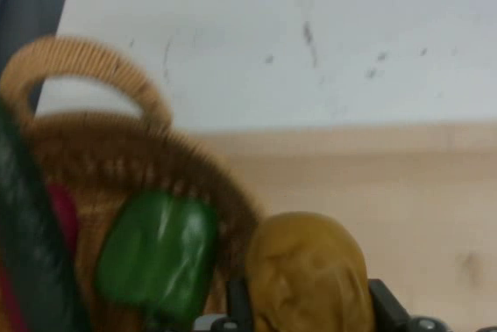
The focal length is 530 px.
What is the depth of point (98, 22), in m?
0.452
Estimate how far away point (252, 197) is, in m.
0.295
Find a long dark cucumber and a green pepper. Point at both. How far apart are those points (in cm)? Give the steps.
Long dark cucumber: at (20, 236), depth ≈ 29.3 cm
Green pepper: at (159, 255), depth ≈ 30.5 cm
Difference across the image ≈ 7.5 cm
Depth difference = 30.5 - 29.3 = 1.2 cm
Straight-line distance = sqrt(difference across the image^2 + depth difference^2) = sqrt(7.5^2 + 1.2^2) = 7.6 cm
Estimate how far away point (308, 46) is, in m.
0.413
